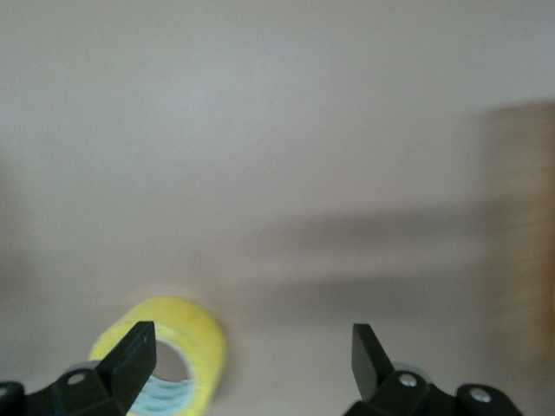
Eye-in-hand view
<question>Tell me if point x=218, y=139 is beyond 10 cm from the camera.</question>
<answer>Yes.</answer>
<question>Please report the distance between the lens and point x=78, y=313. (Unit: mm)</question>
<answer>343 mm.</answer>
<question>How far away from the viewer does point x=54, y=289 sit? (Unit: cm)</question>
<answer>Its depth is about 34.1 cm.</answer>
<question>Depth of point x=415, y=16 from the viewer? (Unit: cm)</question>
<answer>28.1 cm or so.</answer>
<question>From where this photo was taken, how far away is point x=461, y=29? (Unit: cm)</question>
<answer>The camera is 27.8 cm from point x=461, y=29.</answer>
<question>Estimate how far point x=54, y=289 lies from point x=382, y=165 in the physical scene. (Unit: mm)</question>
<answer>About 348 mm apart.</answer>
